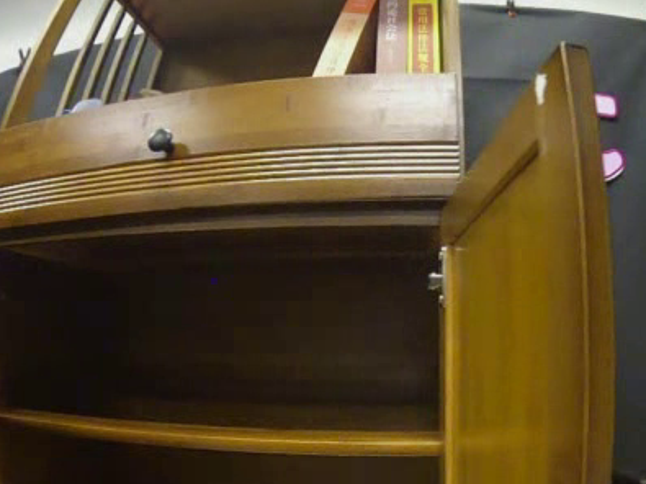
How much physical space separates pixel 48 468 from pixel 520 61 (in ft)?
4.21

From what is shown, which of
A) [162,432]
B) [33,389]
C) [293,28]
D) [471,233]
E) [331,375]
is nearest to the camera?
[471,233]

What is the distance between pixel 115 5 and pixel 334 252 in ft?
2.40

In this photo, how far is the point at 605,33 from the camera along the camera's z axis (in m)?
1.08

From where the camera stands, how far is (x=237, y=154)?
51.9cm

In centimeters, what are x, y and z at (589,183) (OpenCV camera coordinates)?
(9.0, -2.6, 16.4)

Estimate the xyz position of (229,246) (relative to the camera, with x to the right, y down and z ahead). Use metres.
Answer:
(-0.114, 0.003, 0.633)

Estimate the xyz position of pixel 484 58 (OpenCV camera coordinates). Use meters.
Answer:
(0.348, -0.497, 1.109)

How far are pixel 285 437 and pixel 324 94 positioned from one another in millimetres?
383

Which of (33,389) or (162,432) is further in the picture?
(33,389)

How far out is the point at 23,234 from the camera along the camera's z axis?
554 mm

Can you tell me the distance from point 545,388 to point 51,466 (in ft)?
2.40

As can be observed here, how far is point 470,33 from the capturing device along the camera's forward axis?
1146 mm

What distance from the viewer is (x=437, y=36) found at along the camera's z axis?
0.69m

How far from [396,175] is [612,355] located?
1.134 feet

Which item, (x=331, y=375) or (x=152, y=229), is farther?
(x=331, y=375)

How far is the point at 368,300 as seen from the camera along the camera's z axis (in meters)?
0.81

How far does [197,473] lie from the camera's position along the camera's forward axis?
0.82 meters

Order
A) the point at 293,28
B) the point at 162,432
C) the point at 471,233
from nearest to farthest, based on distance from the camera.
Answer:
the point at 471,233, the point at 162,432, the point at 293,28

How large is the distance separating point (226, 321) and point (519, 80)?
0.84 m

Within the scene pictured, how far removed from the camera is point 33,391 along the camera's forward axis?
0.63 m

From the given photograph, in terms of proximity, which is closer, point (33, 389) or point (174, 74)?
point (33, 389)

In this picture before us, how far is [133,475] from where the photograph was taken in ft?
2.76
